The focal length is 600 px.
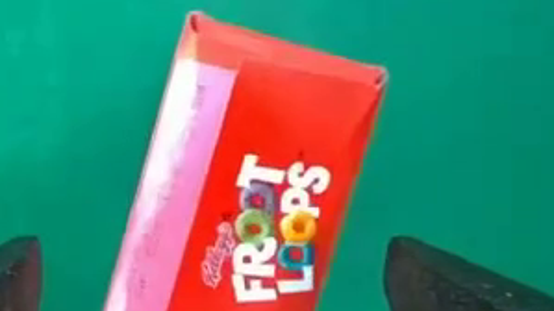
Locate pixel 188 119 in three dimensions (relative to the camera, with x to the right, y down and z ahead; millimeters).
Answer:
(-18, -7, 120)

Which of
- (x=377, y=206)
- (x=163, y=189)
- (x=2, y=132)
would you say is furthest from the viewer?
(x=377, y=206)

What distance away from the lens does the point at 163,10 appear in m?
0.233

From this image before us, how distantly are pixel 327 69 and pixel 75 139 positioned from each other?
14.2 cm

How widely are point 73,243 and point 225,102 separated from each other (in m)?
0.144

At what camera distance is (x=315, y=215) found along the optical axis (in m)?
0.124

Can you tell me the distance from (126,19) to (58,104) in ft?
0.143

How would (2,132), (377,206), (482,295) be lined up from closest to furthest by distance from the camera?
(482,295) → (2,132) → (377,206)

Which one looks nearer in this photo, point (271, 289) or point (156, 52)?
point (271, 289)

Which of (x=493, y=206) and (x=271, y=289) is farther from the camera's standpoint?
(x=493, y=206)

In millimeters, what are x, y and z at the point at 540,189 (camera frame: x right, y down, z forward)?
(102, 14, 261)

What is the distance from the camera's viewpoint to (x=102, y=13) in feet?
0.751

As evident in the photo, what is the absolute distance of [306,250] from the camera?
0.410ft

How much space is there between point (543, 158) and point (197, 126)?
0.603ft

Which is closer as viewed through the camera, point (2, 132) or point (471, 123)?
point (2, 132)

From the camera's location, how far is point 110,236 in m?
0.237

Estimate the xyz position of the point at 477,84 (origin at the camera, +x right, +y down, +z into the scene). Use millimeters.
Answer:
(76, -28, 253)

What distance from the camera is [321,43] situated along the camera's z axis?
243 millimetres

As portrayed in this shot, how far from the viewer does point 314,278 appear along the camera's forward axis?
0.417 feet

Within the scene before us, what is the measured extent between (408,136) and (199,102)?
147 mm

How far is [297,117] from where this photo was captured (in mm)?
122

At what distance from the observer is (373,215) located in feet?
0.826

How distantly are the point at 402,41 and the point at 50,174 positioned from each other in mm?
149
